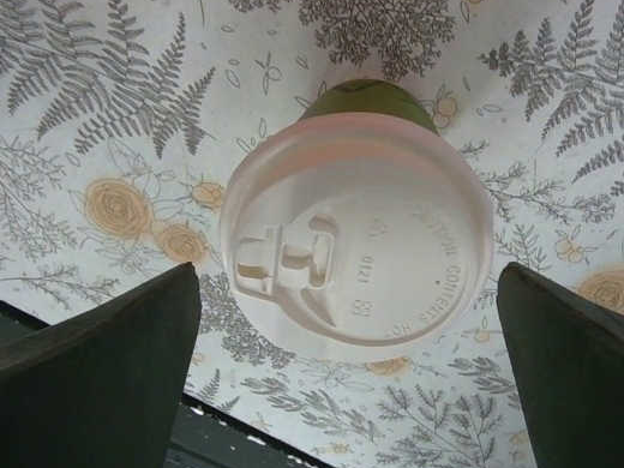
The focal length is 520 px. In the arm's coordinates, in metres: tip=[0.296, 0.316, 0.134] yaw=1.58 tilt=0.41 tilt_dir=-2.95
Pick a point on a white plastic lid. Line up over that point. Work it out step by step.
White plastic lid: pixel (358, 221)
Going straight down, the gripper lands at: (350, 256)
Gap right in the picture ≈ 0.002 m
Gap up in the picture ≈ 0.012 m
Picture right, in the arm's axes = (cos(yaw), sin(yaw)) = (cos(1.58), sin(1.58)) = (-0.009, 1.000)
Picture up, in the arm's axes = (-sin(yaw), cos(yaw)) = (-1.000, -0.009)
Move = gap right × picture right + gap up × picture up = 0.002 × (-0.009, 1.000) + 0.012 × (-1.000, -0.009) = (-0.012, 0.002) m
New position = tip + move = (0.296, 0.316) + (-0.012, 0.002) = (0.284, 0.318) m
Length of the move = √((-0.012)² + 0.002²) = 0.012 m
Lined up before the move (within 0.02 m)? 0.012 < 0.02, so yes
